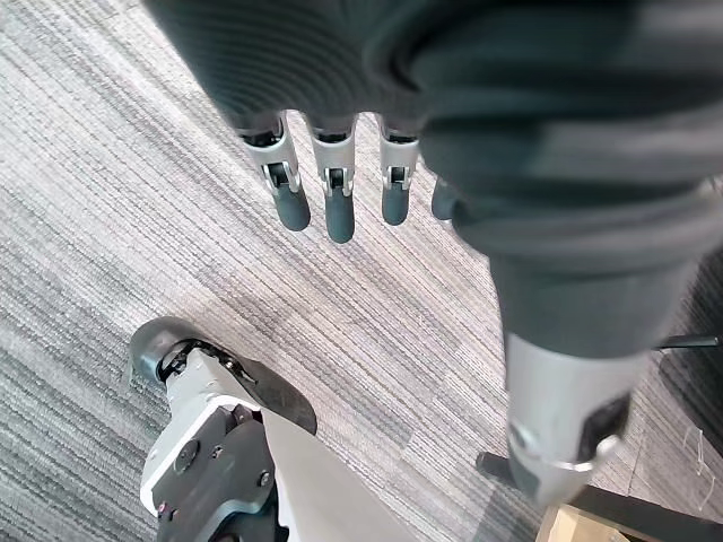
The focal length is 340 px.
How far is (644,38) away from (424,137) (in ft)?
0.092

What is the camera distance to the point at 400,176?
15.7cm

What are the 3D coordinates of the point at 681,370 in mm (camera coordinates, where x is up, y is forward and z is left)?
(-160, 599, -541)

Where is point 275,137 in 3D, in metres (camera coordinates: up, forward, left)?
(0.049, 0.116, 0.033)

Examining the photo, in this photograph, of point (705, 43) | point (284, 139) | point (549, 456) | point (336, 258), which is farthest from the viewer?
point (336, 258)

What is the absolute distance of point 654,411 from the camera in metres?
0.552

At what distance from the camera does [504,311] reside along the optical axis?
6.0 cm

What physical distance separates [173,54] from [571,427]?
492 mm

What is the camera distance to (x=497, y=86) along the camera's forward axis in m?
0.045

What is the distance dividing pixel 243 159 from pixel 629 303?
0.412 metres

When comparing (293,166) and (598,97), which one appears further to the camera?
(293,166)

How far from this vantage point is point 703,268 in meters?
0.681

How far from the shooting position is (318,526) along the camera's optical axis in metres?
0.074

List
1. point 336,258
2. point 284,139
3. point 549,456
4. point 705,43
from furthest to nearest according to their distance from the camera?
point 336,258 → point 284,139 → point 549,456 → point 705,43

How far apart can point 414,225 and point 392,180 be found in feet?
1.008

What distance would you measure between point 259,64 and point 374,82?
0.071ft

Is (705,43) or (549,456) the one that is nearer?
(705,43)

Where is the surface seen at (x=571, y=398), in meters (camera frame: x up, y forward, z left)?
(-0.019, 0.056, -0.032)

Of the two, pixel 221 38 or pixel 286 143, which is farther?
pixel 286 143

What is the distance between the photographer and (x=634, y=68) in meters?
0.039

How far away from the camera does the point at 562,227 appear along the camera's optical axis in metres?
0.047

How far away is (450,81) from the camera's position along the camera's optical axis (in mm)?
48

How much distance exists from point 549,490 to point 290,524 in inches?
2.10
